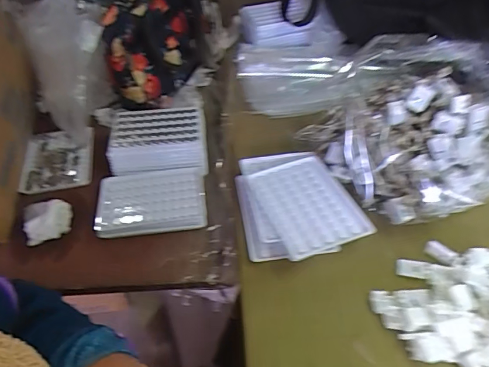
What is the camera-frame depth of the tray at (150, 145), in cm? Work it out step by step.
Opposite edges: (108, 143), (206, 143)
Actual size parallel to the image plane ≈ 13.9 cm
Size in pixels = 206 - 108 = 98 px
Focal length ≈ 420 px
Depth = focal length × actual size / size in pixels = 420 × 13.9 / 98 = 59.6 cm
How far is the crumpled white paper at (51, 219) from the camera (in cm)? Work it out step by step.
Opposite edges: (23, 223), (71, 223)
Actual size parallel to the image plane ≈ 6.0 cm
Size in pixels = 71 - 23 = 48 px
Depth = focal length × actual size / size in pixels = 420 × 6.0 / 48 = 52.5 cm
